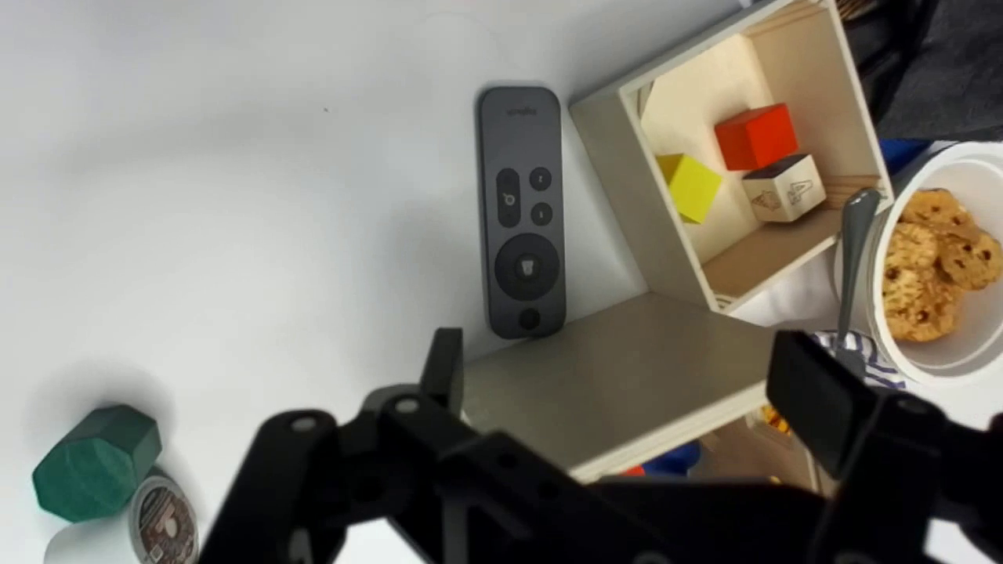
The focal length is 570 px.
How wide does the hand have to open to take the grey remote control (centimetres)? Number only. 4.8
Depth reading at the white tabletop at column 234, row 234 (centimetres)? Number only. 28.7
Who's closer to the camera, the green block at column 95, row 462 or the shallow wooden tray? green block
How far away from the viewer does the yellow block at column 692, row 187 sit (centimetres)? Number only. 32.2
